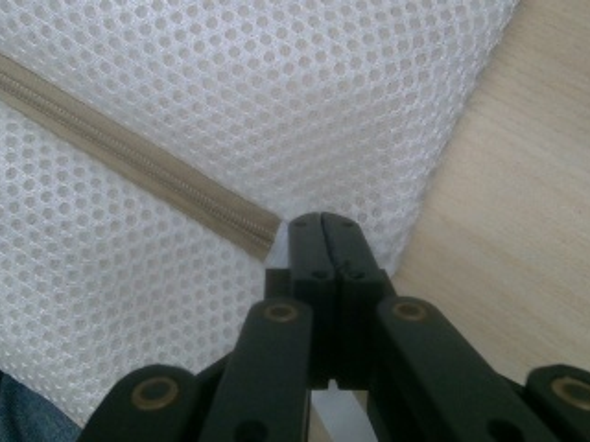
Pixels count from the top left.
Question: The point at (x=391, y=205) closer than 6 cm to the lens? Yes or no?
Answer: no

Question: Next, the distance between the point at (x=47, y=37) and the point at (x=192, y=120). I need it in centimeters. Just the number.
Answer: 5.6

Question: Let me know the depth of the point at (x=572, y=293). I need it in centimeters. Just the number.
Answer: 11.9

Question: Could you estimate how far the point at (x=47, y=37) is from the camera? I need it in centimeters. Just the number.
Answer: 12.7

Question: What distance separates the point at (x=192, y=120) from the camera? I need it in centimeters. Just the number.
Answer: 12.6

